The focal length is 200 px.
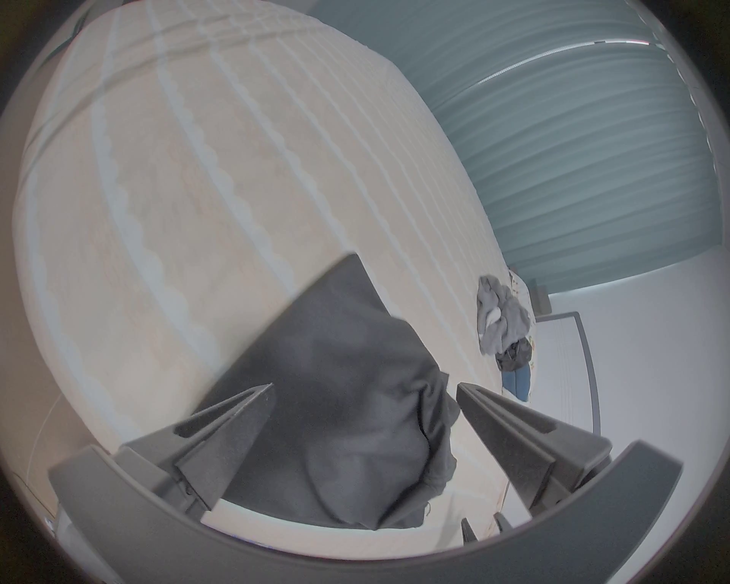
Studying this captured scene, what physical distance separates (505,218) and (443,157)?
98.2cm

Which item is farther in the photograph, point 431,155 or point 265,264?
point 431,155

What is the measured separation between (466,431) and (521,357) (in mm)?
348

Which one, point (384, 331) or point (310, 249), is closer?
point (310, 249)

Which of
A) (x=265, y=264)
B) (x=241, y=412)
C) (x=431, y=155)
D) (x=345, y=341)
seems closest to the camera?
(x=241, y=412)

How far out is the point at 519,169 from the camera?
973 mm

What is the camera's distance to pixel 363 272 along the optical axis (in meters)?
0.19

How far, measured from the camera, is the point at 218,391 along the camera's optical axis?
92mm

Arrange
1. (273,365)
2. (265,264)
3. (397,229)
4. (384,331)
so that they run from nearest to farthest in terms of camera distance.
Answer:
(273,365), (265,264), (384,331), (397,229)

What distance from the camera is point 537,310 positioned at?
1196mm

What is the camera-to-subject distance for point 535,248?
1213 millimetres

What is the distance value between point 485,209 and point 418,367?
1.53 meters

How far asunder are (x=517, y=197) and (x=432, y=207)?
4.205 ft

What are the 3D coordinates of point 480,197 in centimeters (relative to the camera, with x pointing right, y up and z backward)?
(86.0, 70.1, -123.7)

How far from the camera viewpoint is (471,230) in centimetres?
58.2

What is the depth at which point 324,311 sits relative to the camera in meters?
0.15

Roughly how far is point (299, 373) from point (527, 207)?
1678 millimetres

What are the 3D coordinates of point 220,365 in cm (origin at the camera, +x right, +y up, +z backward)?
(-9.0, -4.6, -10.4)

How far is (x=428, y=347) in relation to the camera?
0.863 feet

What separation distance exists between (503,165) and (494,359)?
51.26 inches

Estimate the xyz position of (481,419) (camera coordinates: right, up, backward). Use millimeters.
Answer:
(49, -53, -66)

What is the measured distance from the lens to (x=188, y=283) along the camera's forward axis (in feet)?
0.32

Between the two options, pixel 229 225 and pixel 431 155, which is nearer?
pixel 229 225
